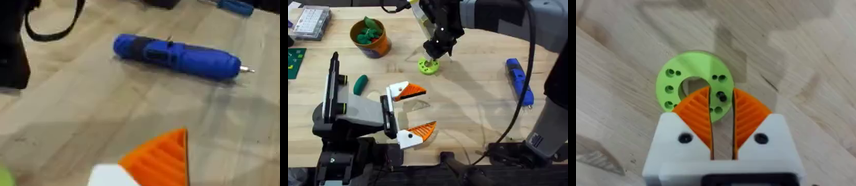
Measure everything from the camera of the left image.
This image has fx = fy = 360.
How wide is the screwdriver at 180,57, for grasping purposes in inches? A rough figure will do.
2 in
I need the length of the screwdriver at 180,57. In inches, please. A rough figure will do.
9 in
What is the distance between the camera and the screwdriver at 180,57 in inches? A rough figure will do.
22 in
